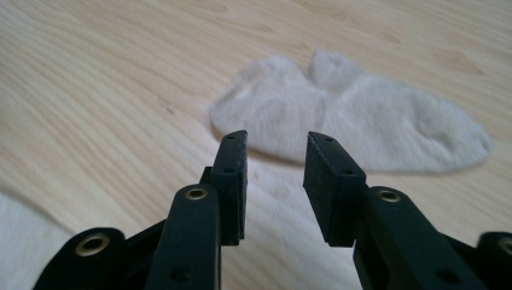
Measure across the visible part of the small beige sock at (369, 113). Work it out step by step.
Physical size ≈ 16.4 cm
Edges: (223, 96), (479, 126)
Apparent size = √((479 - 223)² + (126 - 96)²) = 258 px
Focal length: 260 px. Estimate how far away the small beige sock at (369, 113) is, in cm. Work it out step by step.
Distance from the camera = focal length · physical size / apparent size = 260 · 16.4 / 258 = 16.5 cm
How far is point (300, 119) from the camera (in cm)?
16.3
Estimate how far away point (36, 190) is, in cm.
14.5
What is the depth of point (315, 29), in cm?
22.9
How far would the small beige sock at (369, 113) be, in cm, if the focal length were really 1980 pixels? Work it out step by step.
Distance from the camera = focal length · physical size / apparent size = 1980 · 16.4 / 258 = 125.9 cm
